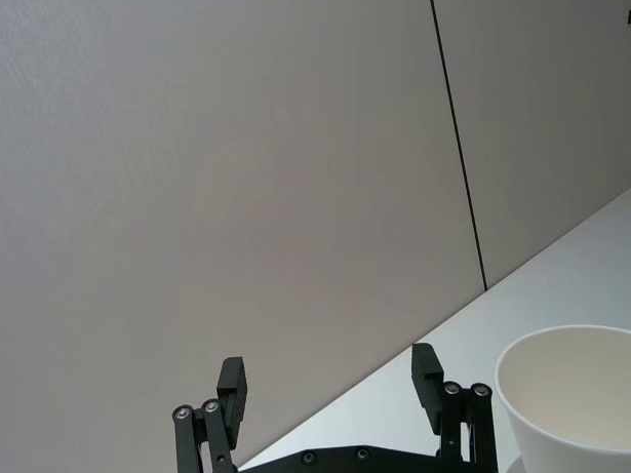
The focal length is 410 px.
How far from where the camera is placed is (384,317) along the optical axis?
1.403ft

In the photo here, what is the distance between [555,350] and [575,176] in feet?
1.473

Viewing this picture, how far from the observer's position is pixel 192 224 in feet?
1.029

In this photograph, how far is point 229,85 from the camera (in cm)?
31.6

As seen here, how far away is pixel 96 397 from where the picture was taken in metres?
0.292

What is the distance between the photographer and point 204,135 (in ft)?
1.020

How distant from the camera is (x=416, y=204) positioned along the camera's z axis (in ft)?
1.415

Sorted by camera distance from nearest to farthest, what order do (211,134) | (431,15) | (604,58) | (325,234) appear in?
(211,134), (325,234), (431,15), (604,58)

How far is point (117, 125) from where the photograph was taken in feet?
0.916

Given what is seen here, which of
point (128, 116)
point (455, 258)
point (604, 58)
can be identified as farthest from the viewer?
point (604, 58)

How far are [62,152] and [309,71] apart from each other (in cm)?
20.4

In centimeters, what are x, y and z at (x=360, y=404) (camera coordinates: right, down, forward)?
(4.3, 16.1, 38.8)

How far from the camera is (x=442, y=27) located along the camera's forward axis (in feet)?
1.378

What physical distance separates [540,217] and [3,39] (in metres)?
0.594

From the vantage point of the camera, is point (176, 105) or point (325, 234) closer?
point (176, 105)

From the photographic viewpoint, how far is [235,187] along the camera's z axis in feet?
1.077

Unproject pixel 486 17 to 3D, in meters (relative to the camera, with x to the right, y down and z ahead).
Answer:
(0.194, -0.248, 0.452)

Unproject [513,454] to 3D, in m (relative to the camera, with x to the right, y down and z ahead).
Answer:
(0.147, 0.162, 0.301)

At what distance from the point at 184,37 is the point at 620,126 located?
26.50 inches

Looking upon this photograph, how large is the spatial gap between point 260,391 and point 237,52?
0.287 m

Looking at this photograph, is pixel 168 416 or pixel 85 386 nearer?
pixel 85 386

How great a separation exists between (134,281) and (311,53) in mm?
238

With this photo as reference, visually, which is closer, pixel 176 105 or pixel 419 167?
pixel 176 105
